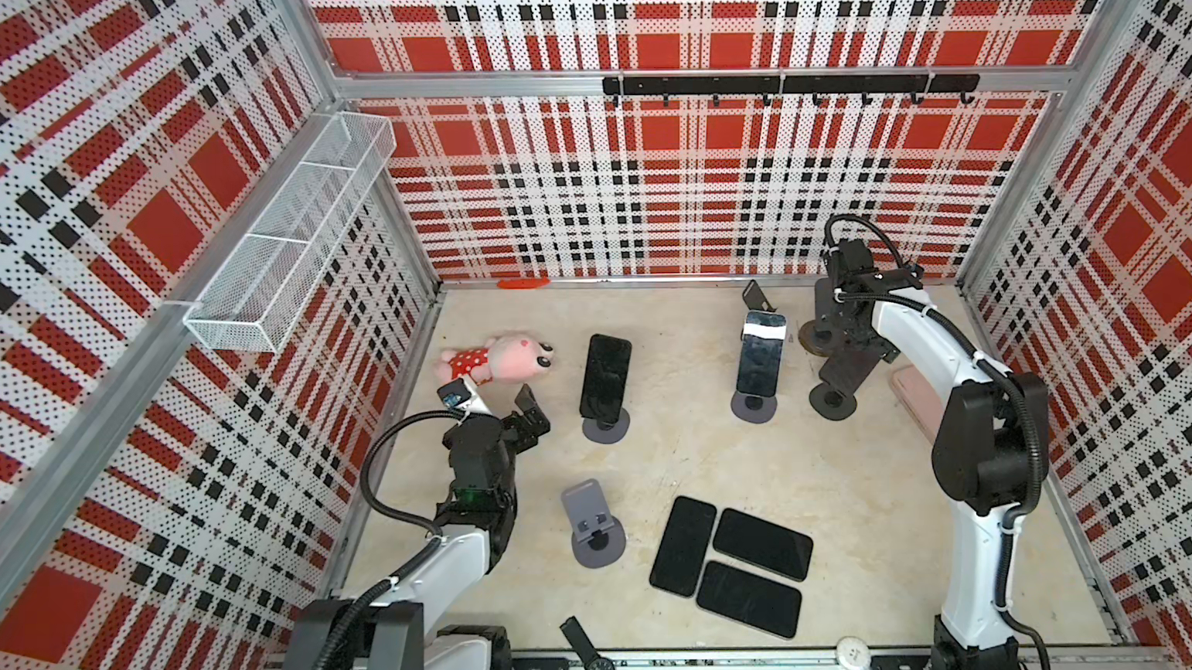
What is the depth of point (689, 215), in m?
1.165
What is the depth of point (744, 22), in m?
0.859
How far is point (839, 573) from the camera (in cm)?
85.3
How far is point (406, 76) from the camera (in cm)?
91.2
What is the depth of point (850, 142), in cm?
102.5
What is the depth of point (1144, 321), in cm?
80.5
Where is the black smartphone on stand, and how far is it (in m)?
(769, 604), 0.819 m
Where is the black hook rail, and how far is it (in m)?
(815, 85), 0.893 m
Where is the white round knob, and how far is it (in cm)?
(853, 654), 76.6 cm
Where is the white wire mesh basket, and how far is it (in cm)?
(253, 301), 69.3 cm
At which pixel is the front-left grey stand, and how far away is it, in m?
(597, 542), 0.873 m
